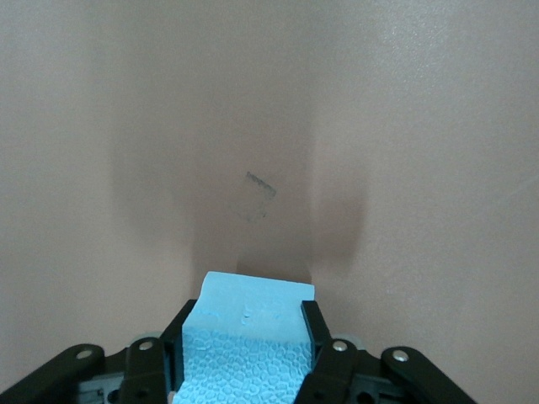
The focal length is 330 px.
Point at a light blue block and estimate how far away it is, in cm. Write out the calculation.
Pixel: (246, 336)
Edge pixels: (182, 336), (310, 352)
Size in the image = sqrt((310 - 182)**2 + (352 - 336)**2) = 129 px
Actual size ~ 5.1 cm
Depth = focal length * actual size / size in the image = 330 * 5.1 / 129 = 13.0 cm
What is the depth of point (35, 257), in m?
0.21
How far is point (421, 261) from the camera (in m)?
0.18
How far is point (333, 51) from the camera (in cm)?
17.1
